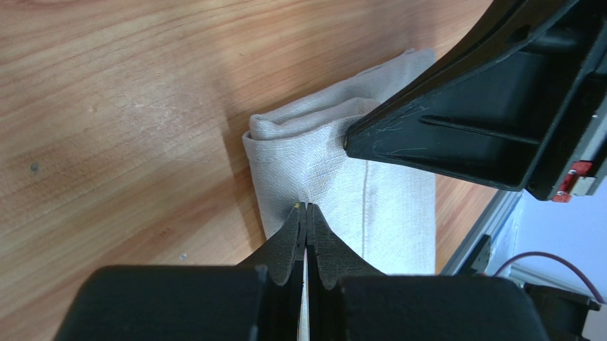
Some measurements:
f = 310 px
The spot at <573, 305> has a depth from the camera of 0.35 m.
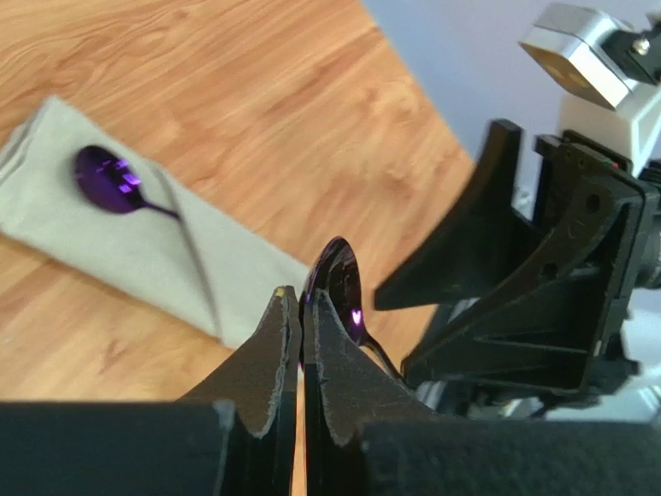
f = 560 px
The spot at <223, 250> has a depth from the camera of 0.39 m.
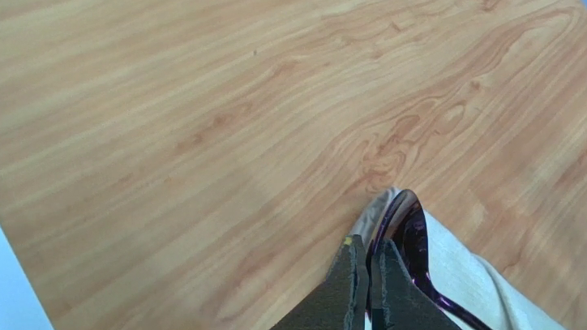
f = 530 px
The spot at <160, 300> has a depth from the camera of 0.26 m.
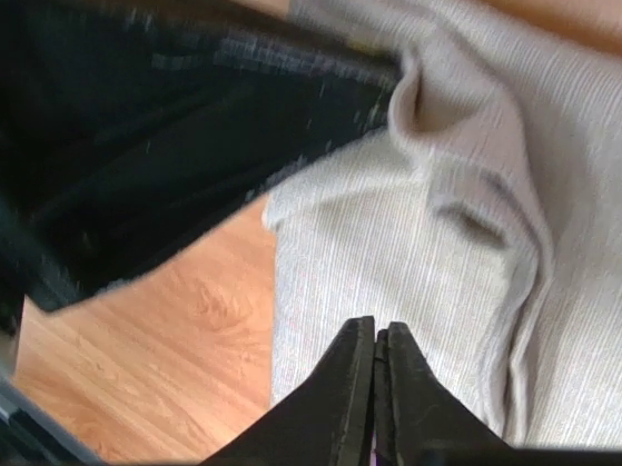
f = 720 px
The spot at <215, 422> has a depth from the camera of 0.31 m.
